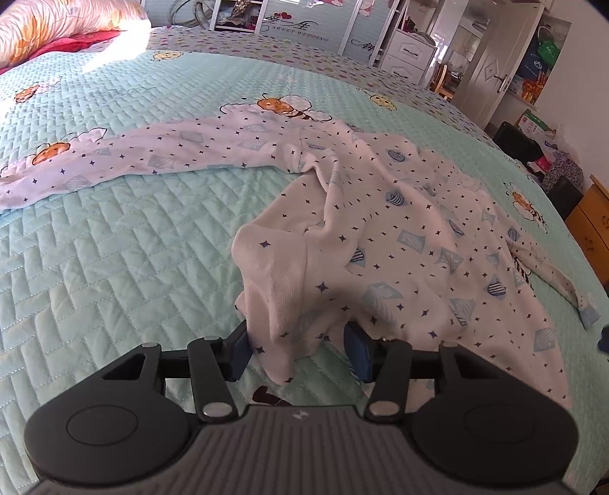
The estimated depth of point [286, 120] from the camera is 0.35 m.
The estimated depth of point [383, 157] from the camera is 0.33 m.
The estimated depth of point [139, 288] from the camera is 0.15 m.
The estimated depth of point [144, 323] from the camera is 0.14 m.
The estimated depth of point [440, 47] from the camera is 2.68 m.
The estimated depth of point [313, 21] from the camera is 1.64 m.
